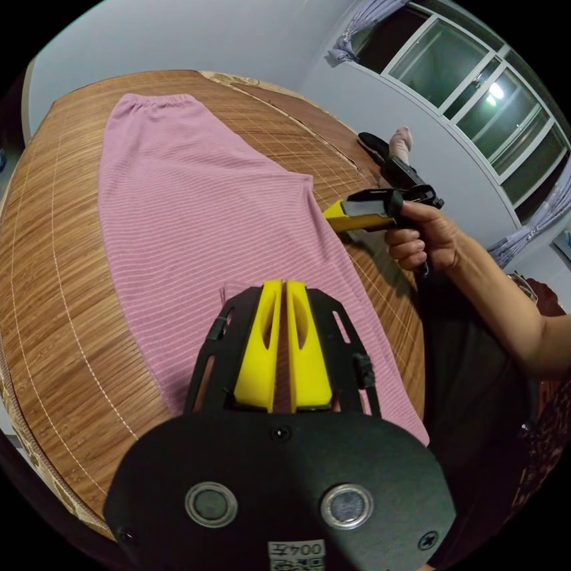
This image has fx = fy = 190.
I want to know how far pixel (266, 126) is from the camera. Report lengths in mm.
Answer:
502 millimetres.
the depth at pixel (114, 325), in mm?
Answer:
143 millimetres.
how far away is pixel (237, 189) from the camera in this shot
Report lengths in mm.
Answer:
273 millimetres.
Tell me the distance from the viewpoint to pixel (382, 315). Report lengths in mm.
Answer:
330 millimetres.
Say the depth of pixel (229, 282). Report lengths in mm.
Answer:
207 millimetres.
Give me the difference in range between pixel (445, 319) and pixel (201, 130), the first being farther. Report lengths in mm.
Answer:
52 millimetres.
